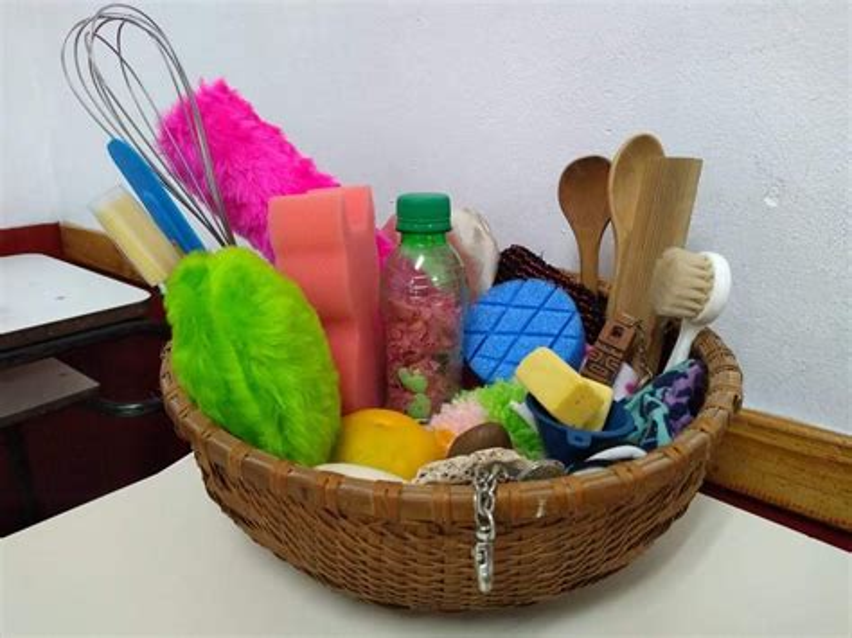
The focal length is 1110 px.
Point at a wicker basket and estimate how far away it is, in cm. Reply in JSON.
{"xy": [441, 514], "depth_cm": 66.5}
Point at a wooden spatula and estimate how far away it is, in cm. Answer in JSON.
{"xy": [655, 238], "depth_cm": 85.9}
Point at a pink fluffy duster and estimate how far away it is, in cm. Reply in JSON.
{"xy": [238, 159], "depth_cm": 90.1}
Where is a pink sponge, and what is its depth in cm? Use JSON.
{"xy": [337, 279], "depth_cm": 83.1}
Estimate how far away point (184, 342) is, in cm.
76.4
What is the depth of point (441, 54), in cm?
104.5
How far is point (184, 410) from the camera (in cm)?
75.8
